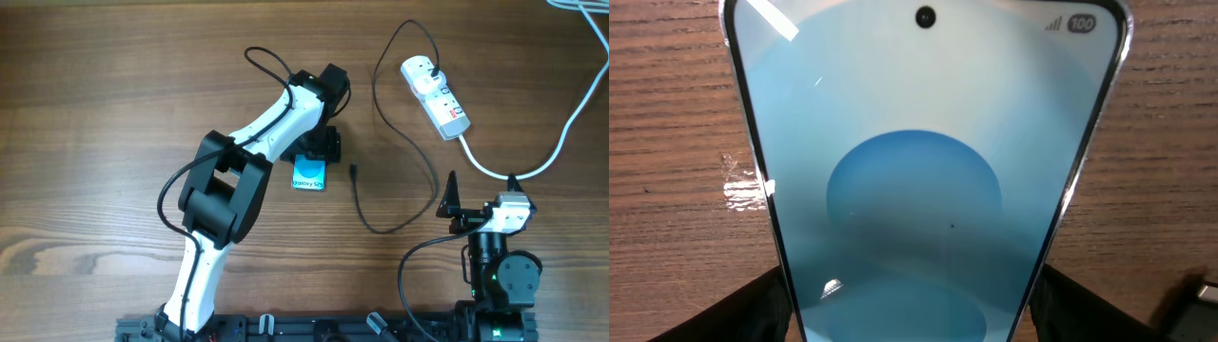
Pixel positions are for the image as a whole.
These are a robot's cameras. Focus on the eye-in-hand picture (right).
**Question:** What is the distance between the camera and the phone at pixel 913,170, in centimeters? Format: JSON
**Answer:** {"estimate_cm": 7.0}

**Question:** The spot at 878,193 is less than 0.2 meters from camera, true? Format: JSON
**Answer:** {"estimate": true}

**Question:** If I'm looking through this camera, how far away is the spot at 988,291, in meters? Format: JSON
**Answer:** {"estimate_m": 0.088}

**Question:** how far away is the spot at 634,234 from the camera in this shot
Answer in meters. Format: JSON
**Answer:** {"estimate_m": 0.090}

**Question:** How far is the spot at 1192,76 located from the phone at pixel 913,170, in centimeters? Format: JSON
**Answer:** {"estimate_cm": 6.4}

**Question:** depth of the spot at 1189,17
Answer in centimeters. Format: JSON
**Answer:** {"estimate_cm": 6.0}

